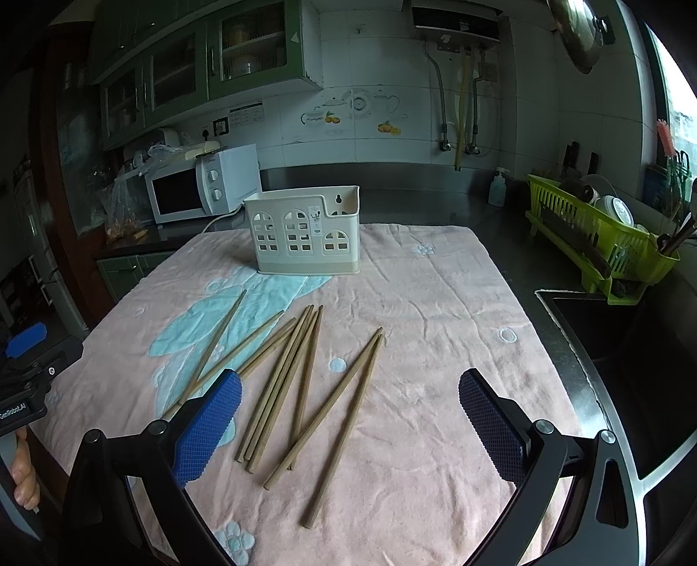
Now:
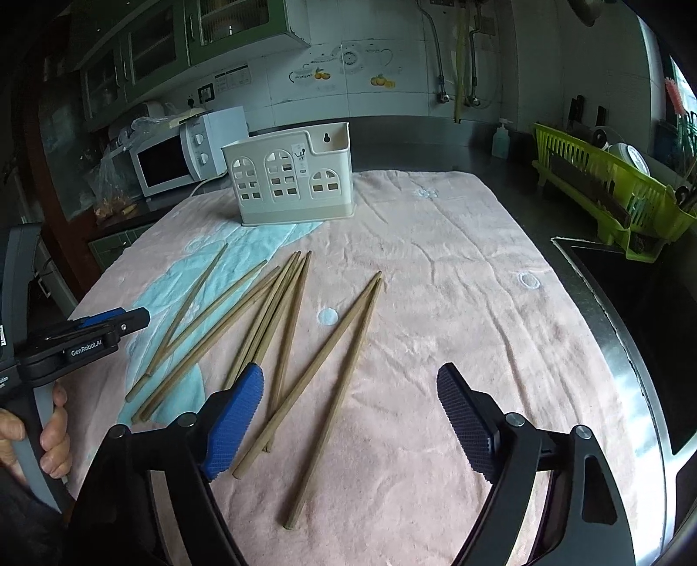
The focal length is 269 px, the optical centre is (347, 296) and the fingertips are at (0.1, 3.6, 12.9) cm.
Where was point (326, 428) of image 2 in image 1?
[337, 453]
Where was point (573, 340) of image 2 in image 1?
[541, 386]
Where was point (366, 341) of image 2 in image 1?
[368, 386]
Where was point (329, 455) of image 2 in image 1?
[339, 472]
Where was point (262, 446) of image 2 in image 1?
[287, 466]
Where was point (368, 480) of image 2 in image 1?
[369, 491]
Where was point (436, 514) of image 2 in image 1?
[421, 518]
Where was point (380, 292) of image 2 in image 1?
[381, 346]
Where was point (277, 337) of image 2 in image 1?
[296, 379]
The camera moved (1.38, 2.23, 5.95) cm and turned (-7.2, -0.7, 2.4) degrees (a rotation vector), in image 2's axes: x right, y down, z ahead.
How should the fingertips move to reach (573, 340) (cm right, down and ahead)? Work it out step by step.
Same point in image 1: (541, 386)
Lens distortion: too large to triangulate
Depth by eye ~ 19.2 cm
Right of the camera ~ 22.3 cm
Down from the camera ~ 4.3 cm
From the fingertips = (right, down, depth) - fingertips = (22.3, 4.3, 19.2) - (0.1, 3.6, 12.9) = (22.2, 0.7, 6.3) cm
If I closed now, would that point be between the fingertips? no
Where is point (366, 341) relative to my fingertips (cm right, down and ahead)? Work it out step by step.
Same point in image 1: (368, 386)
Lens distortion: small
With the camera's turn undone = (368, 386) rotated by (7.2, 0.7, -2.4) degrees = (374, 349)
Shift in x = 374 - 366 = 8 px, too small to triangulate
Depth by eye ~ 22.7 cm
Right of the camera = (x - centre x) * depth / focal length = (366 - 347) * 22.7 / 269 = 1.6 cm
Down from the camera = (y - centre y) * depth / focal length = (341 - 296) * 22.7 / 269 = 3.8 cm
From the fingertips = (right, down, depth) - fingertips = (1.6, 3.8, 22.7) - (0.1, 3.6, 12.9) = (1.5, 0.2, 9.8) cm
If I closed now, would that point be between the fingertips? no
